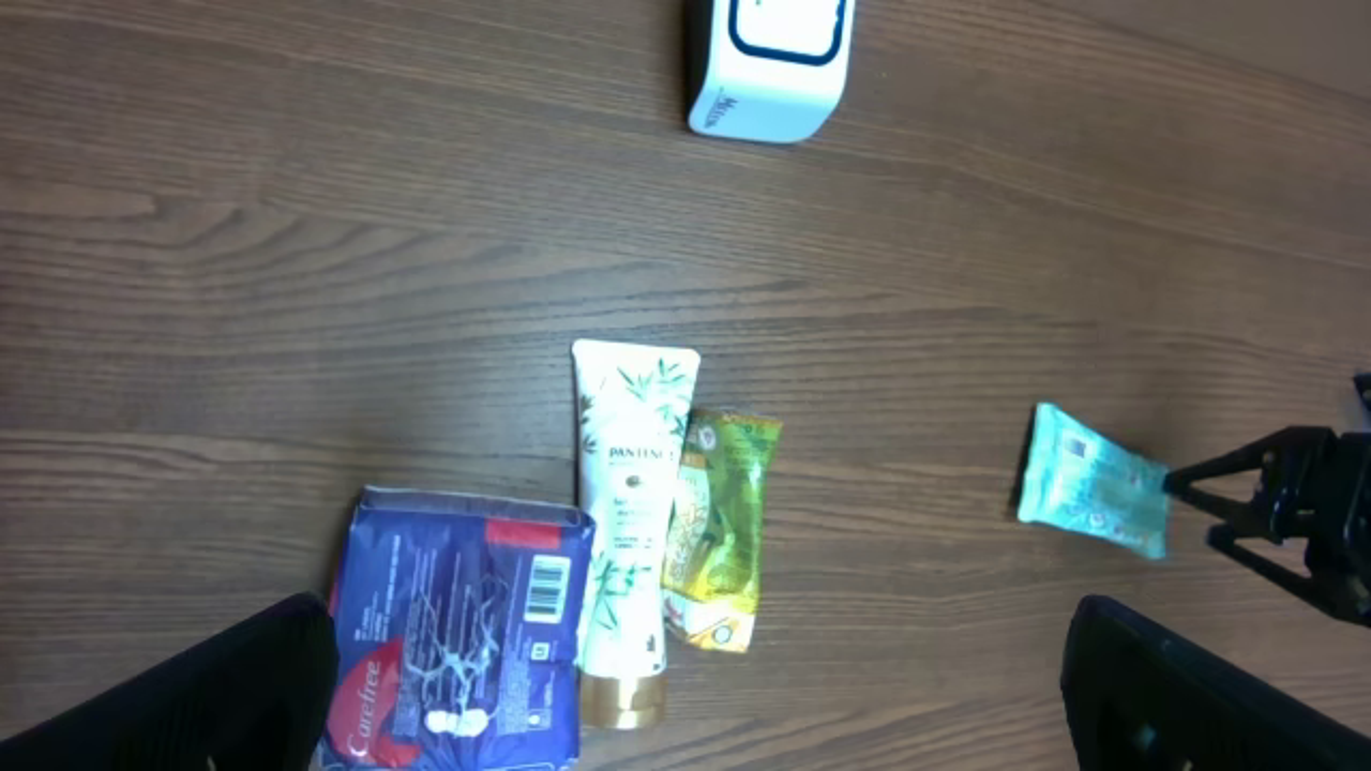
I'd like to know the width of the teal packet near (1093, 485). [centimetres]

About 7 centimetres

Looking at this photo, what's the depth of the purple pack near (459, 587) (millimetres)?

About 335 millimetres

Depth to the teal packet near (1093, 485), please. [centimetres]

About 51 centimetres

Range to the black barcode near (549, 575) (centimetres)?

About 35 centimetres

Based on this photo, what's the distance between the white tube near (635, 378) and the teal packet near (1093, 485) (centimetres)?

About 36 centimetres

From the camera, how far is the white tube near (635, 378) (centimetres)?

About 41 centimetres

